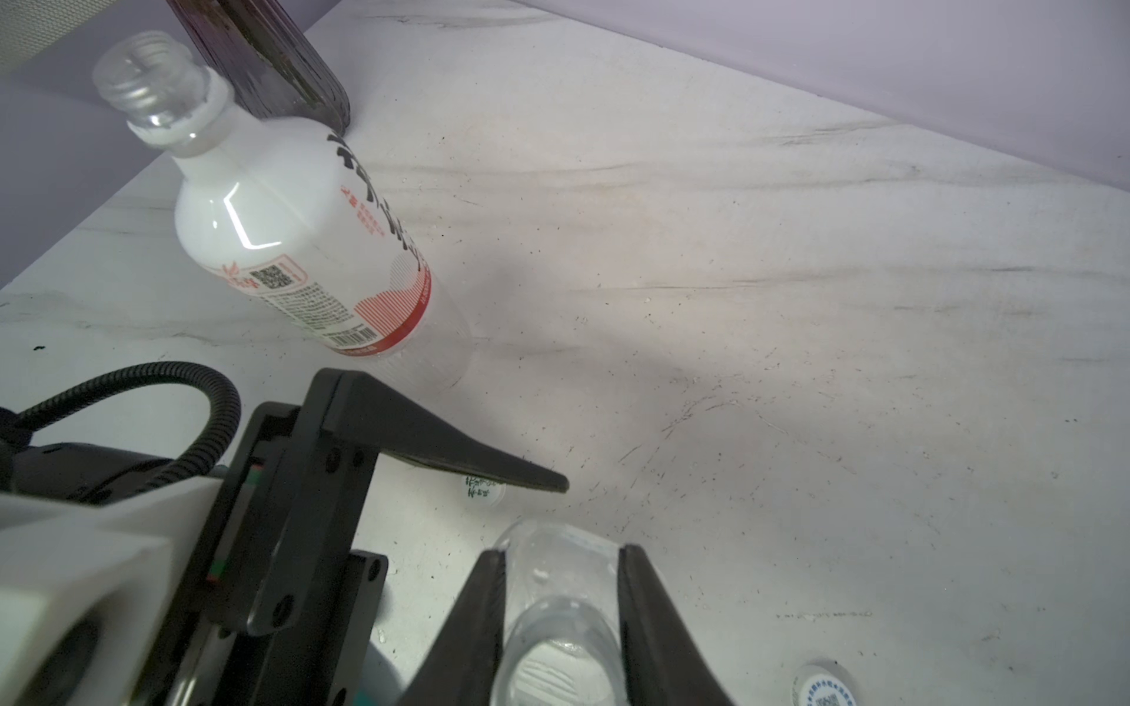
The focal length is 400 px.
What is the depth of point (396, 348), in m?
0.225
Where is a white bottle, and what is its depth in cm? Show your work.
Position in the image: (288, 226)
Opposite edges: (236, 288), (333, 133)
Apparent size = √((333 − 236)² + (288 − 133)²) = 183 px
Actual size ≈ 7.0 cm
Depth = focal length × actual size / apparent size = 400 × 7.0 / 183 = 15.3 cm
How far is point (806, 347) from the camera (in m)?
0.299
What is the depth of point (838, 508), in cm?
25.7
